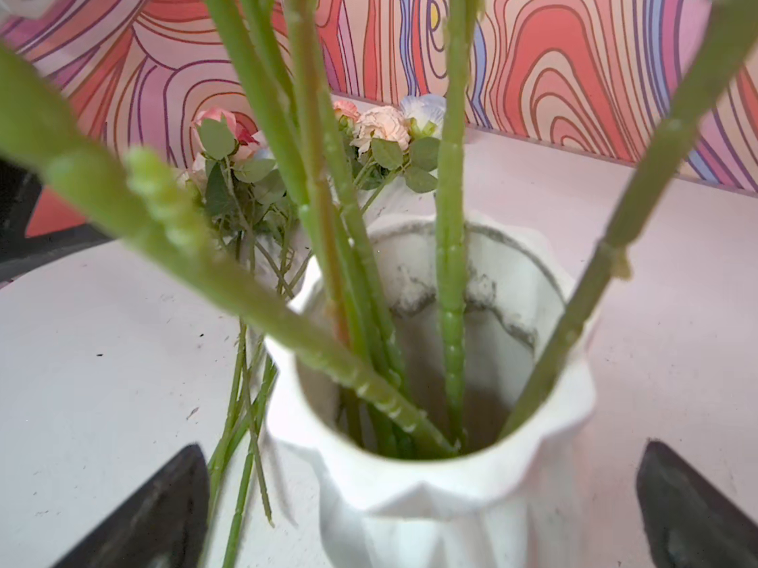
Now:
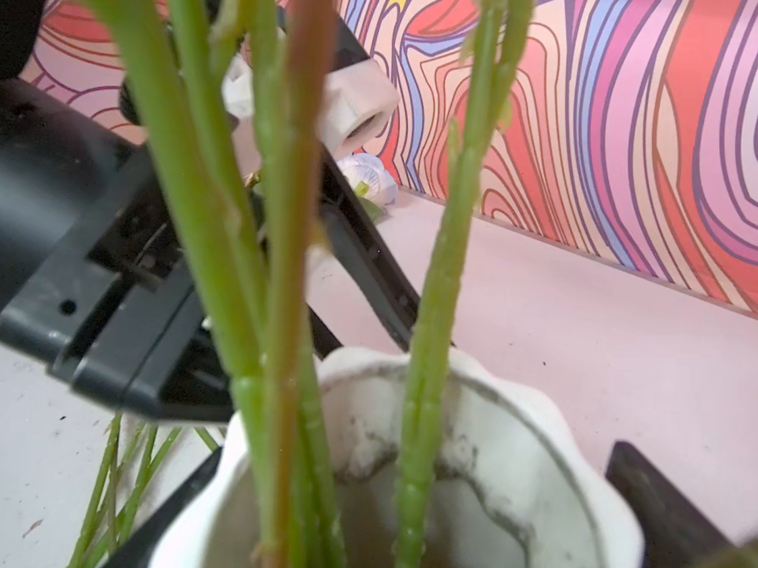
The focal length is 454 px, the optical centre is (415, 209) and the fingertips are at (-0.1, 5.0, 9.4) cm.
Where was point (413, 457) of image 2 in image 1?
[446, 290]
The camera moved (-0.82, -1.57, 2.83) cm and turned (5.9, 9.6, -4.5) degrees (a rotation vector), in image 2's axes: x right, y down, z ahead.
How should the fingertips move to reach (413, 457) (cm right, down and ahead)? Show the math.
Same point in image 1: (446, 290)
Lens distortion: small, but non-square pixels can throw off triangulation
Depth ≈ 8.4 cm
Right of the camera ≈ 0.0 cm
Down from the camera ≈ 4.3 cm
From the fingertips = (right, down, depth) − fingertips = (0.0, 4.3, 8.4) − (-0.1, 5.0, 9.4) = (0.1, -0.7, -1.0) cm
If I closed now, would that point be between the fingertips? maybe
